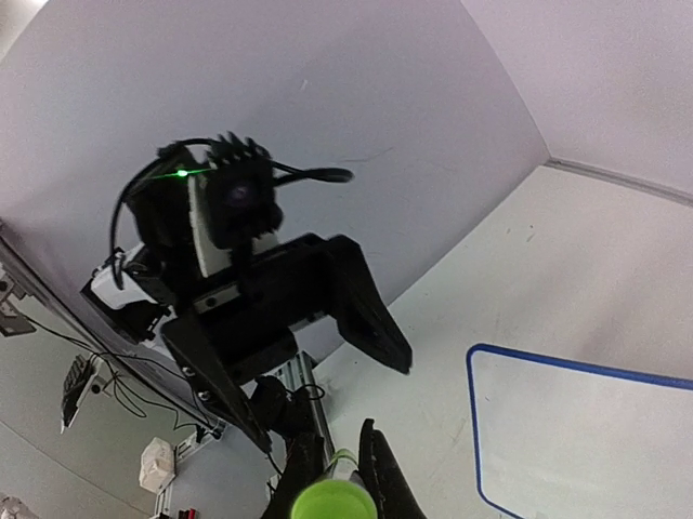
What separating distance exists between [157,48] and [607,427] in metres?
0.80

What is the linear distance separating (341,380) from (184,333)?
0.58m

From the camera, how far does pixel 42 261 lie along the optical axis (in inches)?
24.22

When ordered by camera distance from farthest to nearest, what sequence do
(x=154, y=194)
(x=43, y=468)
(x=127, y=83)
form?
(x=43, y=468) > (x=127, y=83) > (x=154, y=194)

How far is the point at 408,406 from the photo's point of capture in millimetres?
557

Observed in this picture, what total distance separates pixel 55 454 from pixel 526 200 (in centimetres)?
196.1

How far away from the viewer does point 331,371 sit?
29.53 inches

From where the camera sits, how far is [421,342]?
25.30 inches

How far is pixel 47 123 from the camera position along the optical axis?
0.53 meters

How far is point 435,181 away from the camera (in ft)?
2.40

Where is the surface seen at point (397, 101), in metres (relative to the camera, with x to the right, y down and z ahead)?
(0.112, -0.301, 0.660)

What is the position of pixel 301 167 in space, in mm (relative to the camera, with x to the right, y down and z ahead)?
(-69, -170, 671)

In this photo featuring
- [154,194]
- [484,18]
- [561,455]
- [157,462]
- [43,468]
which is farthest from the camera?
[43,468]

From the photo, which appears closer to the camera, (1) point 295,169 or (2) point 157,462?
(1) point 295,169

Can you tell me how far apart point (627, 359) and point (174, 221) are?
507 millimetres

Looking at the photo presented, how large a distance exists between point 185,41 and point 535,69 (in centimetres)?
65.4

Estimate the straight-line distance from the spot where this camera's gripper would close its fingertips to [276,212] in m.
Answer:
0.12

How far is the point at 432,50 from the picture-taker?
636mm

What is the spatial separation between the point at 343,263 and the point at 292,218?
508mm

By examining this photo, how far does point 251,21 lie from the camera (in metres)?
0.56

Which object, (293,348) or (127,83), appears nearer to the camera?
(293,348)

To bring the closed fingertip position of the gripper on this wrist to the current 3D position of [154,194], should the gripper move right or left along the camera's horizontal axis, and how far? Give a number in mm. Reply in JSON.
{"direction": "left", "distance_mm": 126}

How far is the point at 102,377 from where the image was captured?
0.76 meters

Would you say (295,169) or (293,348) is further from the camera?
(295,169)

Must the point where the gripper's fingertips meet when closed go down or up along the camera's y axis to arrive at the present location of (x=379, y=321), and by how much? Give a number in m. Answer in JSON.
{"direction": "up", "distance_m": 0.021}

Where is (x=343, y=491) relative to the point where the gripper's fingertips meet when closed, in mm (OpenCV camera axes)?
(-1, -4, -29)

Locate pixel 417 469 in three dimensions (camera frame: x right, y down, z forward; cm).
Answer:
(10.9, 29.5, 45.7)
